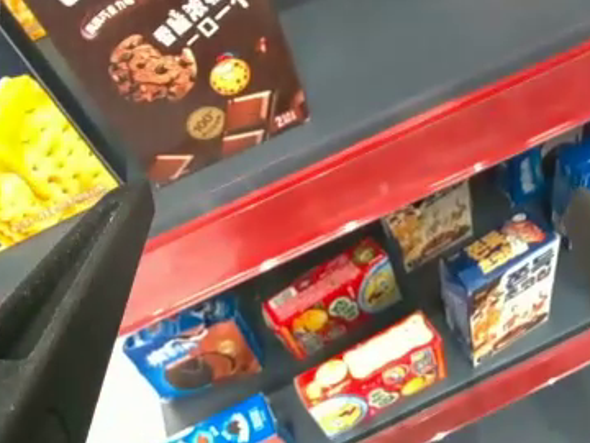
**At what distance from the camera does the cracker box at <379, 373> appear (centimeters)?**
53.0 cm.

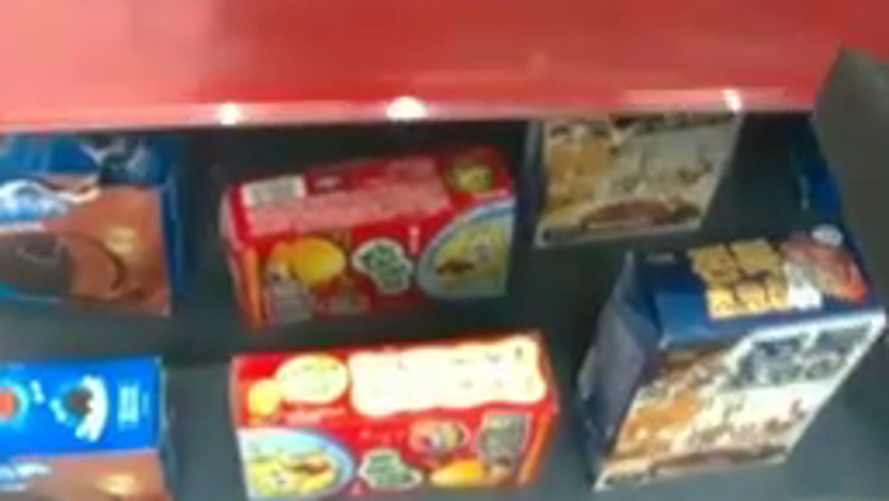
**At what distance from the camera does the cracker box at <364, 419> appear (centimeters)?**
52.2 cm.

